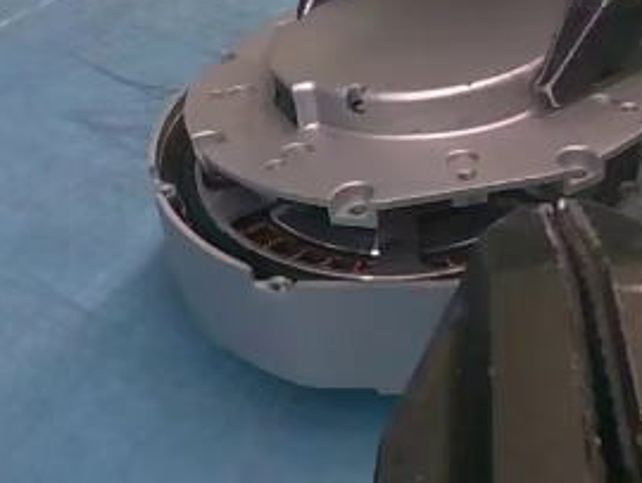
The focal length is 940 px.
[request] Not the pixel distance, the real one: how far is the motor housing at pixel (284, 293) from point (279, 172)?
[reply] ~1.9 cm
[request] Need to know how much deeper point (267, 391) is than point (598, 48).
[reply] ~3.1 cm
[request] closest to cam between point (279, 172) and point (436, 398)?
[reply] point (436, 398)
